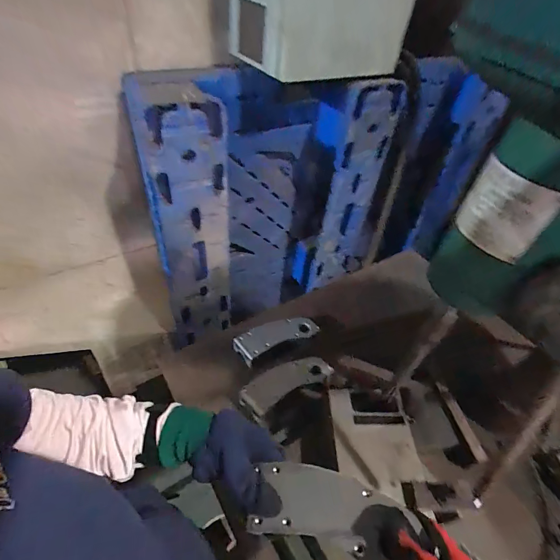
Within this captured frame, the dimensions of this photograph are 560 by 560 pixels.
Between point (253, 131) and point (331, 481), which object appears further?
point (253, 131)

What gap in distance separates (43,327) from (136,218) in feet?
1.333

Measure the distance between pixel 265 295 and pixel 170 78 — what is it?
690 mm

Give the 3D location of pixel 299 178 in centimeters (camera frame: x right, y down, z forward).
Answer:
(5.1, -27.3, 90.3)

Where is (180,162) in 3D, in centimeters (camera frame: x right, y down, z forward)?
(-17.8, -21.1, 60.4)

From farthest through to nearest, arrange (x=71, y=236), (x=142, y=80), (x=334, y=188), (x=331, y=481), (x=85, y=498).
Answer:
(x=334, y=188)
(x=71, y=236)
(x=142, y=80)
(x=331, y=481)
(x=85, y=498)

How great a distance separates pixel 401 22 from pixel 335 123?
22.1 centimetres

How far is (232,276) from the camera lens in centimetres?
103.0

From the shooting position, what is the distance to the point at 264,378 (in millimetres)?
640

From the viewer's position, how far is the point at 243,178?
83.5cm

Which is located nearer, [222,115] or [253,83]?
[222,115]

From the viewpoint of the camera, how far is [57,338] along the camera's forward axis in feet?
3.053

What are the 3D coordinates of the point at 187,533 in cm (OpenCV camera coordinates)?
(-9.4, 25.8, 34.3)

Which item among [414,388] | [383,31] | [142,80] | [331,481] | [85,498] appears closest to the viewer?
[85,498]

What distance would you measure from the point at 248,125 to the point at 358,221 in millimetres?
419

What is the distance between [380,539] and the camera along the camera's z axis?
28.2 cm

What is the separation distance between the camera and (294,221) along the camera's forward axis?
3.304 feet

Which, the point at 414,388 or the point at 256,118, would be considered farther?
the point at 256,118

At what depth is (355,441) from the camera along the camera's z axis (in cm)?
49.1

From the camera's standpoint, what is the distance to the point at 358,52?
752mm

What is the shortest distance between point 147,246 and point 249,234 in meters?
0.281

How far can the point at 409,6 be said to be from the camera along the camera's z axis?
65.5 cm

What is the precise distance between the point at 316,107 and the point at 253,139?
0.159 m
